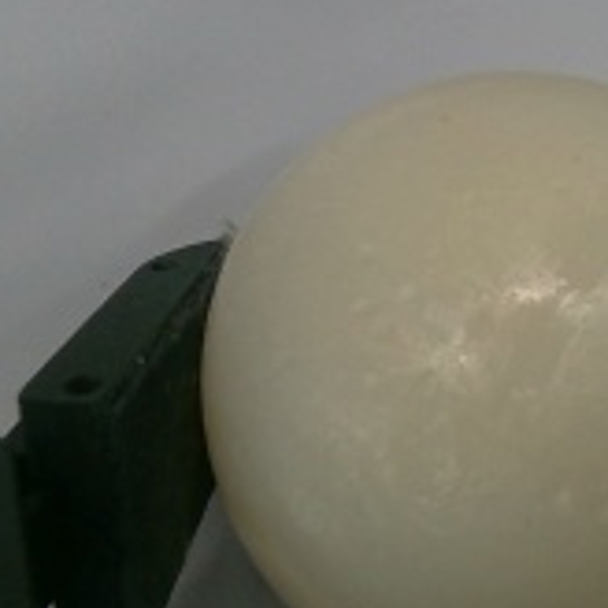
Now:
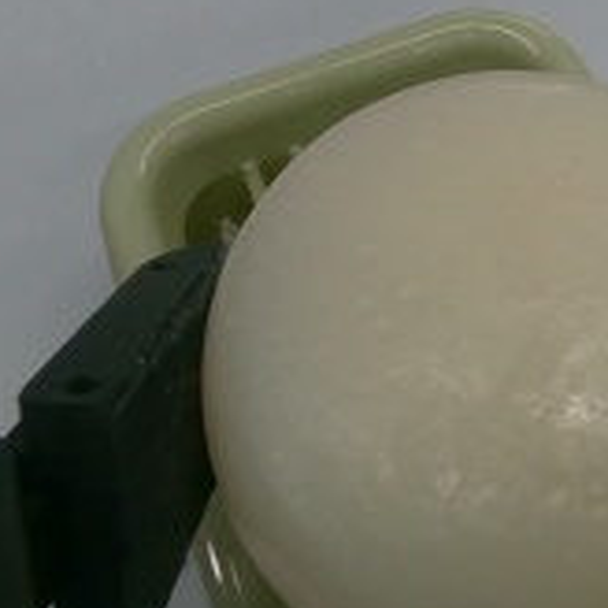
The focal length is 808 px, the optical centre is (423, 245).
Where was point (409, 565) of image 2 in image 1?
moved
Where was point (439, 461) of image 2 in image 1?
moved
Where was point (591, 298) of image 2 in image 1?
moved
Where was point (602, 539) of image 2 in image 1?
moved
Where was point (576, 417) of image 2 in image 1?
moved
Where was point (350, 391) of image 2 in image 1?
moved
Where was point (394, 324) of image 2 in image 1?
moved
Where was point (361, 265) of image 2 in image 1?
moved
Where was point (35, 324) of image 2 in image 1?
out of view
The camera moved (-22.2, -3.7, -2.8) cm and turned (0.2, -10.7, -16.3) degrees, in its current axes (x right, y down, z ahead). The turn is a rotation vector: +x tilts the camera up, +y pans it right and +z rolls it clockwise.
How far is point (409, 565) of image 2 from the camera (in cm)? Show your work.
Match in image 1: it moved, so can't triangulate
Depth ~ 6.4 cm
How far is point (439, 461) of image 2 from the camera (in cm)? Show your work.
Match in image 1: it moved, so can't triangulate
Depth ~ 6.5 cm
